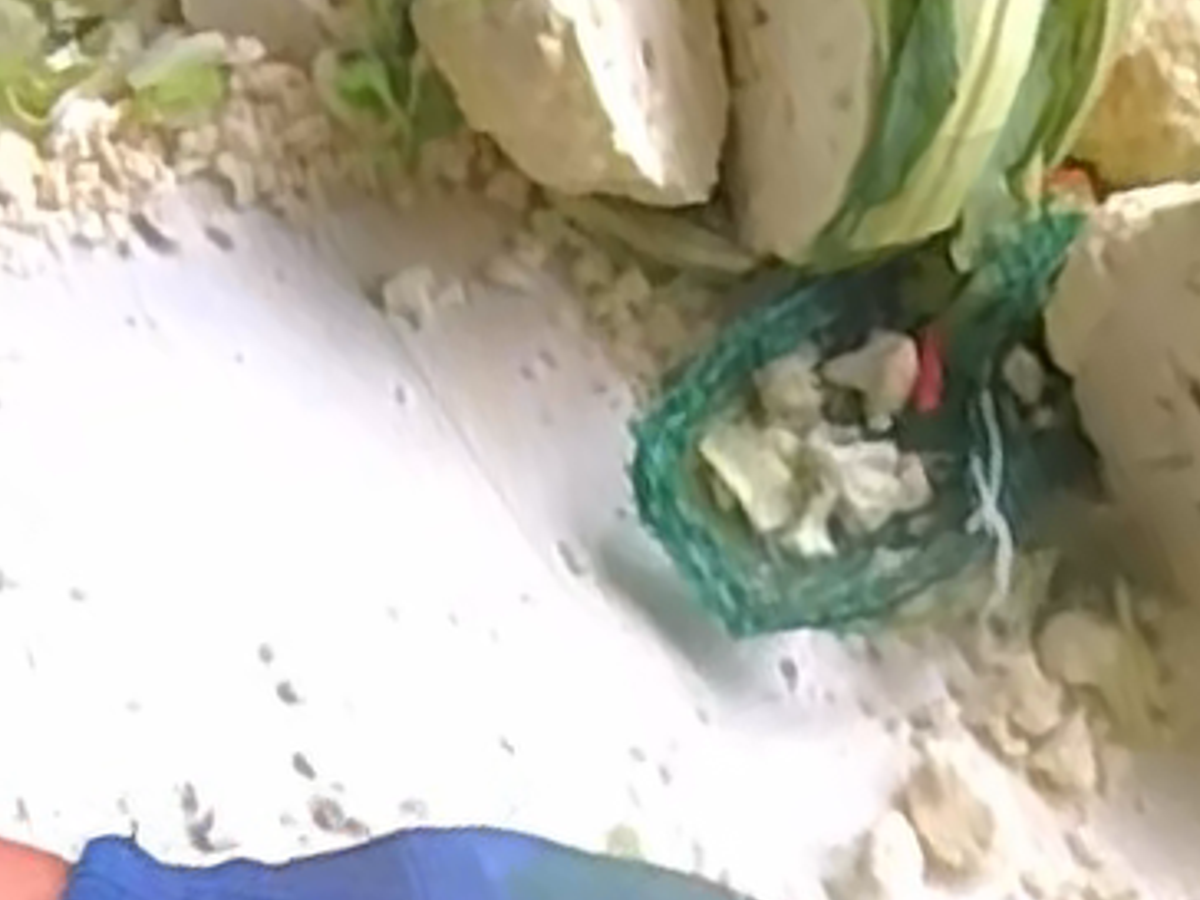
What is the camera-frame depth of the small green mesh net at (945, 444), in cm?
55.2
